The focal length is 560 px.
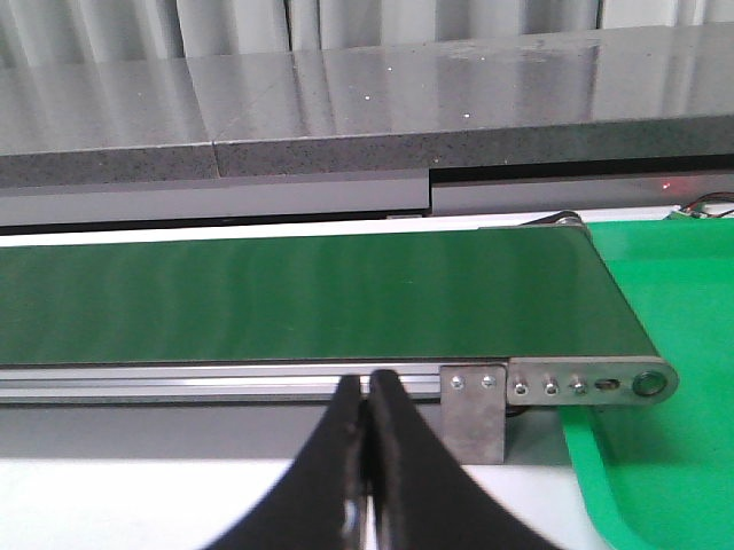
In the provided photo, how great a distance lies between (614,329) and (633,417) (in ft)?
0.23

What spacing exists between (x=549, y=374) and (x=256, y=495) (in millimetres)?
170

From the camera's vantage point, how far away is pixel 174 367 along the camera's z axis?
305 millimetres

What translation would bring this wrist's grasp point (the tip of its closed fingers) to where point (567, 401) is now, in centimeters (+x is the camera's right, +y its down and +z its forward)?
(10.0, 3.8, 16.9)

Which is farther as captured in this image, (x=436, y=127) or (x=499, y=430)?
(x=436, y=127)

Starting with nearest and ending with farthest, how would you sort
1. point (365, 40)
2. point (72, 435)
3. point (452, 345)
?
1. point (452, 345)
2. point (72, 435)
3. point (365, 40)

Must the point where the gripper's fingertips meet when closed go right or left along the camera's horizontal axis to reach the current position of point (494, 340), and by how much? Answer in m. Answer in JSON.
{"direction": "right", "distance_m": 0.067}

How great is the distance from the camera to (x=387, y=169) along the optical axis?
0.58m

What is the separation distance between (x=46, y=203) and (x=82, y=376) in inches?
15.63

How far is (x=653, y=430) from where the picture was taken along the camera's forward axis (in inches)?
12.76

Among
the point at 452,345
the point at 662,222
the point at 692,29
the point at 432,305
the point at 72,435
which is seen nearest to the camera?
the point at 452,345

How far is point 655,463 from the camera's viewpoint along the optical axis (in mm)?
304

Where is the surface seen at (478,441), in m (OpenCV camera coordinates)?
(0.063, 0.098, 0.310)

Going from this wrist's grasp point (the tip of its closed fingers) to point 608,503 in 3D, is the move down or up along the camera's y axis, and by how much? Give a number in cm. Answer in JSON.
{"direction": "down", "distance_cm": 7.7}

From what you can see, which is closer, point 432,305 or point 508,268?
point 432,305

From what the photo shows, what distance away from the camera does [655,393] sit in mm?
283

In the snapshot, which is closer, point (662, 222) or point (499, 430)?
point (499, 430)

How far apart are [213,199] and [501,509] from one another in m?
0.58

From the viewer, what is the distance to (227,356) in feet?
1.01

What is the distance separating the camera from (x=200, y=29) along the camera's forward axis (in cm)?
111.1

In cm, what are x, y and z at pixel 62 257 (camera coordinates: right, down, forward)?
(-22.7, -0.3, 43.0)

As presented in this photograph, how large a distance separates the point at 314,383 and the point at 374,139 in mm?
322

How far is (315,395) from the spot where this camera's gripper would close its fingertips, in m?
0.20

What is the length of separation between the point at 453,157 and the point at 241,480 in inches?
14.57

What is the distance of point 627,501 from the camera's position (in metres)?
0.29

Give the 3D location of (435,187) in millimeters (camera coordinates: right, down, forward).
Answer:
(77, -79, 600)

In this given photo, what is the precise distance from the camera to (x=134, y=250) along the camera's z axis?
43.0 cm
